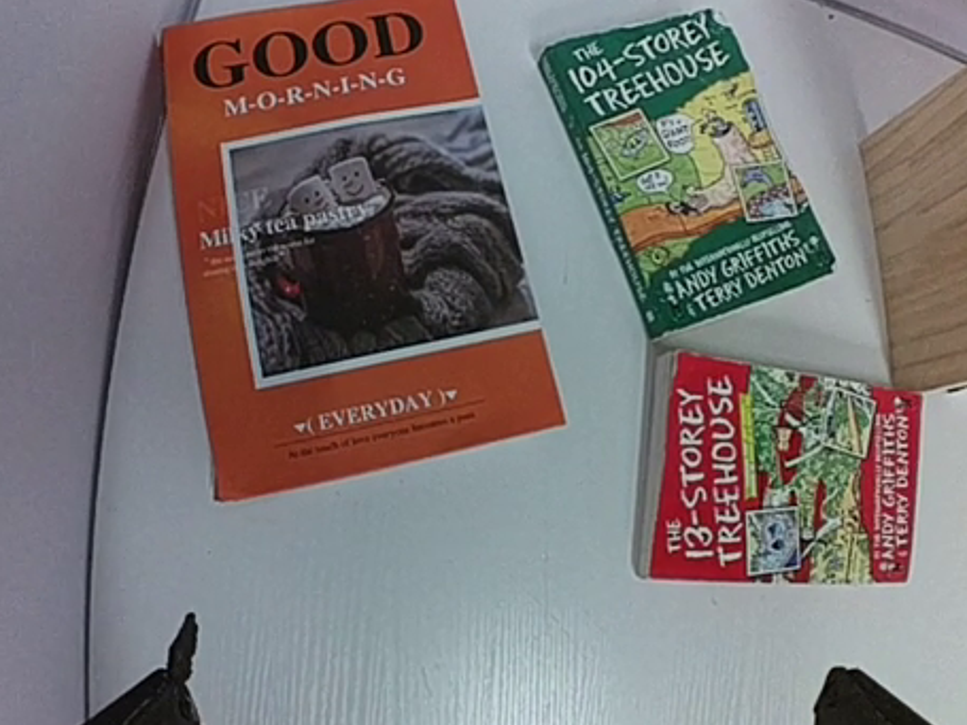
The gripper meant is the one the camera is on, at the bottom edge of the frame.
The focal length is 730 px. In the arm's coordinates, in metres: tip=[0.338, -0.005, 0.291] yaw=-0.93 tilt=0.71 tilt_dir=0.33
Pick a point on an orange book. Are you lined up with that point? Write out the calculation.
Orange book: at (366, 317)
Where the gripper would land if lowered straight down: (377, 571)
Offset right in the image ≈ -0.011 m
Offset up in the image ≈ 0.127 m
Image right, in the arm's axes = (cos(yaw), sin(yaw)) = (cos(-0.93), sin(-0.93)) = (0.598, -0.802)
Image up, in the arm's axes = (-sin(yaw), cos(yaw)) = (0.802, 0.598)
Move = offset right * image right + offset up * image up = -0.011 * (0.598, -0.802) + 0.127 * (0.802, 0.598) = (0.095, 0.085) m
New position = tip + move = (0.338, -0.005) + (0.095, 0.085) = (0.433, 0.080) m
Length of the move = sqrt(0.095^2 + 0.085^2) = 0.127 m
Lined up (within 0.02 m)? 0.127 >= 0.02, so no
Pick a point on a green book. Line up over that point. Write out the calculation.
Green book: at (715, 232)
Where the gripper would land if lowered straight down: (377, 571)
Offset right in the image ≈ 0.193 m
Offset up in the image ≈ 0.197 m
Image right, in the arm's axes = (cos(yaw), sin(yaw)) = (cos(-0.93), sin(-0.93)) = (0.598, -0.802)
Image up, in the arm's axes = (-sin(yaw), cos(yaw)) = (0.802, 0.598)
Move = offset right * image right + offset up * image up = 0.193 * (0.598, -0.802) + 0.197 * (0.802, 0.598) = (0.273, -0.037) m
New position = tip + move = (0.338, -0.005) + (0.273, -0.037) = (0.611, -0.042) m
Length of the move = sqrt(0.273^2 + (-0.037)^2) = 0.275 m
Lined up before the move (within 0.02 m)? 0.275 >= 0.02, so no
